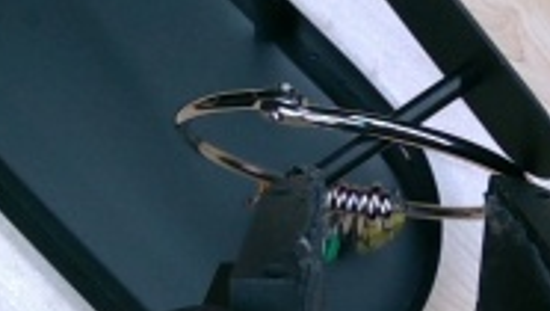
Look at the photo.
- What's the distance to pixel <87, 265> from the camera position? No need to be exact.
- 0.31 meters
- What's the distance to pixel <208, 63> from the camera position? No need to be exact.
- 0.33 meters
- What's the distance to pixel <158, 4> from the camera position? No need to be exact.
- 0.33 meters
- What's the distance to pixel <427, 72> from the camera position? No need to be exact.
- 0.33 meters
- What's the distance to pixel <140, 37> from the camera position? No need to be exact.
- 0.33 meters
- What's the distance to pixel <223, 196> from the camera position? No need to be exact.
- 0.31 meters
